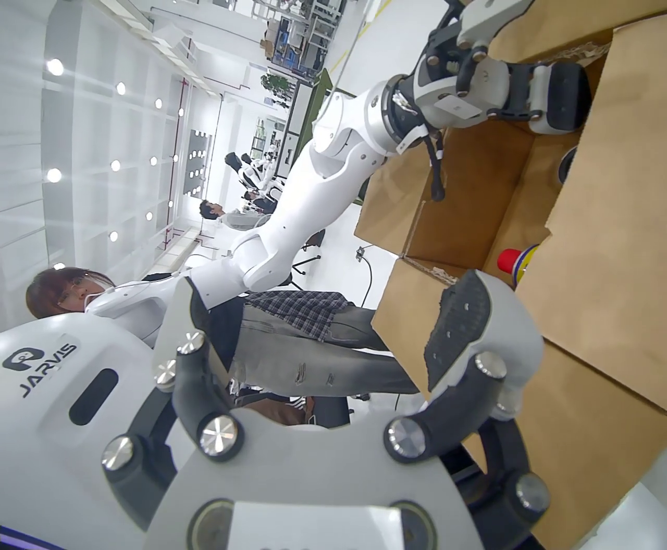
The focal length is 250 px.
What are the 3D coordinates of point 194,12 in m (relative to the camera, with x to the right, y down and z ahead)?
(-2.194, -4.431, 4.010)

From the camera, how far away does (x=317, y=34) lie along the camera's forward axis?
3.96 m

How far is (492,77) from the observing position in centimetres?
18.6

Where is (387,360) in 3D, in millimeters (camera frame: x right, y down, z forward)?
(257, 368, 958)

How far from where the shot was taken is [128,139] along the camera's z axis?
4.30m

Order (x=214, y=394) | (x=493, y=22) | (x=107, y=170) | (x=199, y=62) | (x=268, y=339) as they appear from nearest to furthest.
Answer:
(x=214, y=394), (x=493, y=22), (x=268, y=339), (x=107, y=170), (x=199, y=62)

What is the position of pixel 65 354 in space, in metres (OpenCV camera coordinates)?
(-0.275, 0.096, 0.255)

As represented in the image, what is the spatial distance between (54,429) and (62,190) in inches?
196.04

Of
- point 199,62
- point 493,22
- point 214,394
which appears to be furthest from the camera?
point 199,62

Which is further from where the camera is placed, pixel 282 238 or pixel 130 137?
pixel 130 137

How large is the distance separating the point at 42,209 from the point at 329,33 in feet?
17.03

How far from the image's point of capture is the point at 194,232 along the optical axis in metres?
5.64

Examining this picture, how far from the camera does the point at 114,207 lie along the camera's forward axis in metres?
4.39

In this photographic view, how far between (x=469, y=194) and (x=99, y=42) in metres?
5.57

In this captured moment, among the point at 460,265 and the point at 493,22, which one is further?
the point at 460,265

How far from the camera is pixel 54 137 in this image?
3.16m

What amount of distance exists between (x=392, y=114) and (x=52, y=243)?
5.21m

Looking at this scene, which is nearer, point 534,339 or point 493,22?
point 534,339

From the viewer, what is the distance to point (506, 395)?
0.07 meters

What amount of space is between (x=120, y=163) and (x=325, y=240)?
13.155 ft

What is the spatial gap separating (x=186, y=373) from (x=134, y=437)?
0.76 inches

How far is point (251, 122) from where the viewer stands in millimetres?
5274

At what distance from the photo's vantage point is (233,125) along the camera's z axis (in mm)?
5282
